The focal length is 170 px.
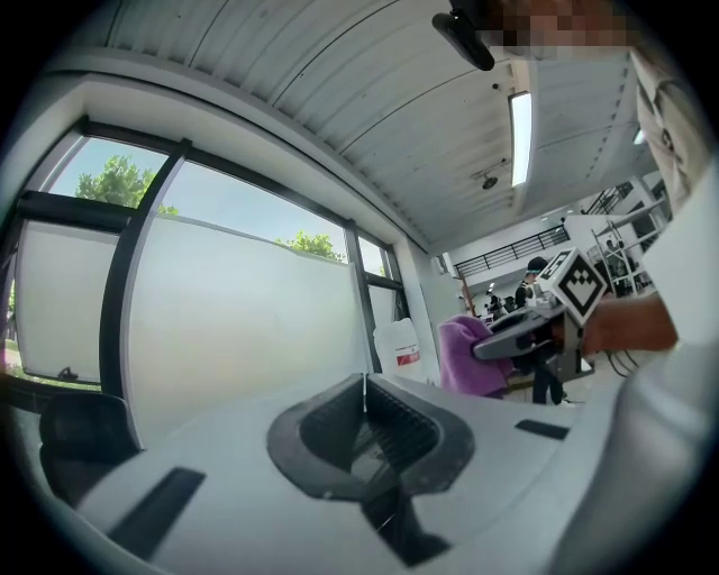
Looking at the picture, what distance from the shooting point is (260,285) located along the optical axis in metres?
0.995

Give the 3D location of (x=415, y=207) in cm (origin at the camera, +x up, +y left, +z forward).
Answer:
(119.9, -79.0, 234.3)

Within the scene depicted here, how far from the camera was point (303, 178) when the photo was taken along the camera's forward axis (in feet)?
4.236

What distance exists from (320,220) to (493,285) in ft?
25.021

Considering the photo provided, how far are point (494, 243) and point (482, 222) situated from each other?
162.03 inches

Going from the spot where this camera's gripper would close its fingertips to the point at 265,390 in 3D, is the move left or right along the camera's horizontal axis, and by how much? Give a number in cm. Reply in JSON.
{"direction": "left", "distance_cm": 55.9}

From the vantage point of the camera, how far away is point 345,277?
167.8 cm

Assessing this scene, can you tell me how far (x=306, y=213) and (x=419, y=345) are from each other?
213.9 cm

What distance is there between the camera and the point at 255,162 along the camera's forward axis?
1023 millimetres

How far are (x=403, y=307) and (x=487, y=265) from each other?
575.4cm

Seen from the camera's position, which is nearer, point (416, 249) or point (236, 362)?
point (236, 362)

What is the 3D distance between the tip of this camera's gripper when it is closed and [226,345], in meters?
0.994

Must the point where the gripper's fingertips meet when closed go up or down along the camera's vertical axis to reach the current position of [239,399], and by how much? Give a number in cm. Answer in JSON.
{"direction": "down", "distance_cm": 53.8}

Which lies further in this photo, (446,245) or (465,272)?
(465,272)

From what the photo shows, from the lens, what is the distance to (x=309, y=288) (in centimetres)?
130.3

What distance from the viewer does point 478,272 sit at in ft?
20.046

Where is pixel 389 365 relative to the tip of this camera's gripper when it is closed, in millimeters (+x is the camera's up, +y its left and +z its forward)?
(-437, -161, 888)

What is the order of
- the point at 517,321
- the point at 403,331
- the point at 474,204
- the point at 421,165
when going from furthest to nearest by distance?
the point at 474,204 > the point at 421,165 > the point at 403,331 > the point at 517,321

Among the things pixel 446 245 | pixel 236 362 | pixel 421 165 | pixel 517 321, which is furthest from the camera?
pixel 446 245

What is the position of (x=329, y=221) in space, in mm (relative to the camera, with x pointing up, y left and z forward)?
(731, 361, 1805)

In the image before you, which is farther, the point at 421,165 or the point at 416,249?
the point at 416,249

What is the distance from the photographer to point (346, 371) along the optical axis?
1.320 m

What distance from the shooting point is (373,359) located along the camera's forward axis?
155.7cm

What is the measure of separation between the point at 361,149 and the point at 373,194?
0.499 m

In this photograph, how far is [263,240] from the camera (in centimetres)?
109.9

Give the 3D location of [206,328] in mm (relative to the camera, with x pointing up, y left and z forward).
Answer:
(-213, 803, 681)

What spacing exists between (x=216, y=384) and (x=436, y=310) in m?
2.314
